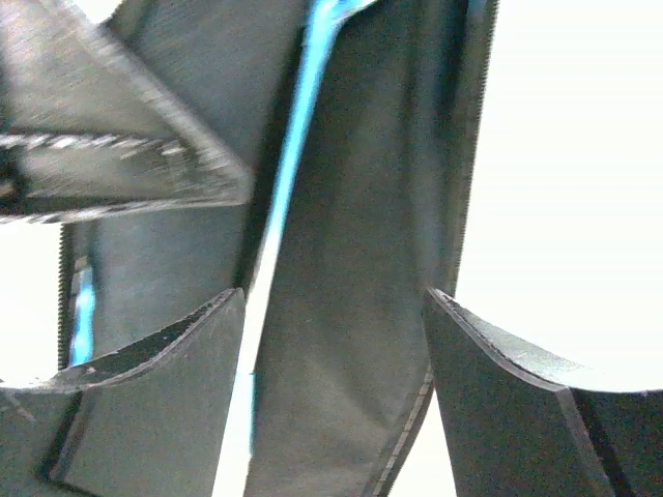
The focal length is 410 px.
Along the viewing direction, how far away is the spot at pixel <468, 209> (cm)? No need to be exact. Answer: It's about 28 centimeters away.
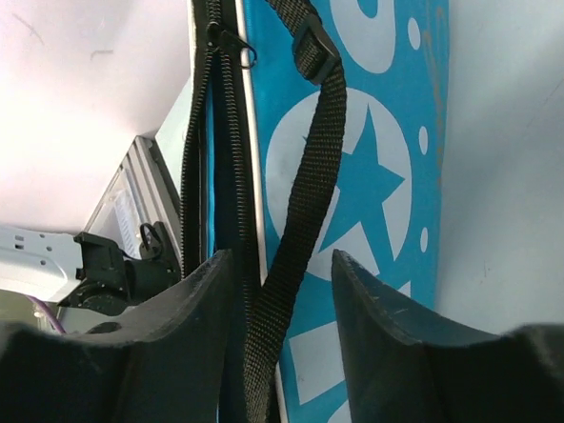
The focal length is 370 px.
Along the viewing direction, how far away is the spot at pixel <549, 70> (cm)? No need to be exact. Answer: It's about 26 centimeters away.
